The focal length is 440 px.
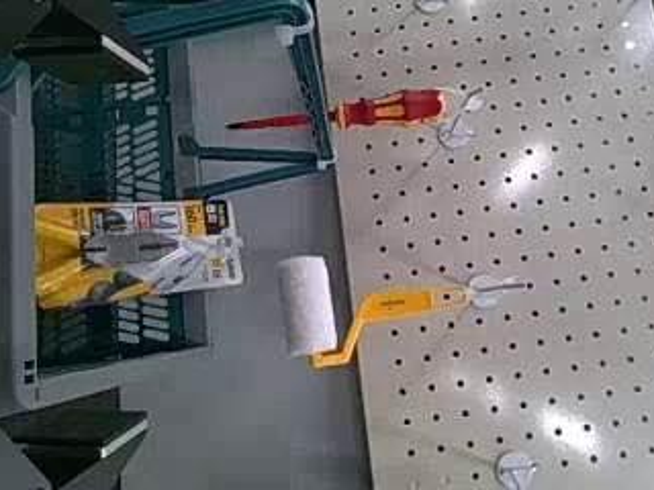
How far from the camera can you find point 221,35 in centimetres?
55.7

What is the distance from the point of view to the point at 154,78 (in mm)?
387

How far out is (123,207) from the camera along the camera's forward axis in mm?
331

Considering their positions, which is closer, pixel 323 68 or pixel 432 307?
pixel 432 307

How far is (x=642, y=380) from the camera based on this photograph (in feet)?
1.346

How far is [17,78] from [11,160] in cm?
3.4

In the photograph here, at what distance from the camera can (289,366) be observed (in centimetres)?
47.7

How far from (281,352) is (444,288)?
18.7 centimetres

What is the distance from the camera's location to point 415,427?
42.4 cm

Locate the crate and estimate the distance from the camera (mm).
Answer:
[25, 205], 172 mm

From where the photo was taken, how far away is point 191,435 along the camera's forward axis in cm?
47.4

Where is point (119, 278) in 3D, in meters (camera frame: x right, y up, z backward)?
(-0.143, -0.024, -0.320)

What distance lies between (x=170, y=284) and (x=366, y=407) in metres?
0.223

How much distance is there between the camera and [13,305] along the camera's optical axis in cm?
16.1

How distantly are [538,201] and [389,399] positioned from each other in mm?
261

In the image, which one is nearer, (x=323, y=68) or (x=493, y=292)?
(x=493, y=292)

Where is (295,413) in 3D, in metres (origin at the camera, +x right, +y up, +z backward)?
(-0.032, -0.178, -0.467)

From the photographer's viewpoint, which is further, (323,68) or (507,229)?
(323,68)
